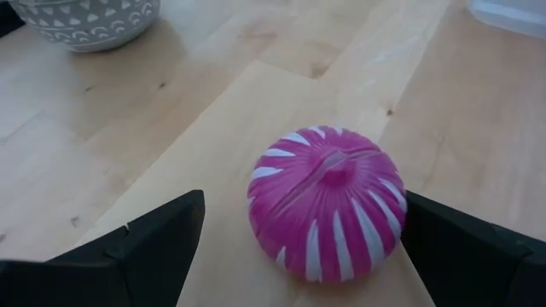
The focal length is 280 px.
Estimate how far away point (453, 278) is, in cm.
7.6
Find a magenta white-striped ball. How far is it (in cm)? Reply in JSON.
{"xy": [327, 203], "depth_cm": 8.0}
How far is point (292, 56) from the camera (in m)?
0.181
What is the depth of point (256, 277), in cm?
10.6
